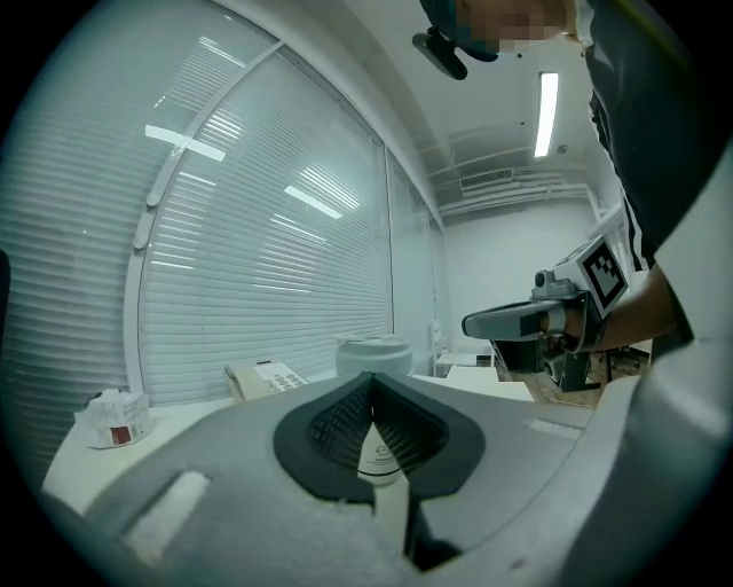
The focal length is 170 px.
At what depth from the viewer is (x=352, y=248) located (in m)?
0.802

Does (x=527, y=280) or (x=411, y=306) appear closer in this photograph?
(x=411, y=306)

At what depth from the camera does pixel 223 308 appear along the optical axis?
365 mm

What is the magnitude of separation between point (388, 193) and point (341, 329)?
1024 millimetres

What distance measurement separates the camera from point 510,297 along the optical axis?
7.844ft

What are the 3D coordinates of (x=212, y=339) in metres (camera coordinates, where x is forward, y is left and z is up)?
(0.332, 0.382, -0.116)

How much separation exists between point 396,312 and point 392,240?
1.582 ft

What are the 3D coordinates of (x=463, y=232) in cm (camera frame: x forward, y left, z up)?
(286.1, -175.6, 112.2)

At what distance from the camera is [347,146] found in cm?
82.5

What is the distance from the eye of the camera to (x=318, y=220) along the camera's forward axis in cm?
64.8

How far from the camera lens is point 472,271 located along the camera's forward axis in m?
2.733

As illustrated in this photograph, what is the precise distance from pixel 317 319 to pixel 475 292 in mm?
2897

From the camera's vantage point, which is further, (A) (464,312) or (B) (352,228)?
(A) (464,312)

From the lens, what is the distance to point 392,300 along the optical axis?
1069 mm

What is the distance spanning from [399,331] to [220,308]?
96.8 centimetres

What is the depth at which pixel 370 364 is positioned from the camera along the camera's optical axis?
0.161 m

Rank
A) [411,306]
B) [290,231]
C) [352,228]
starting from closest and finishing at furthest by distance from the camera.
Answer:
[290,231] → [352,228] → [411,306]
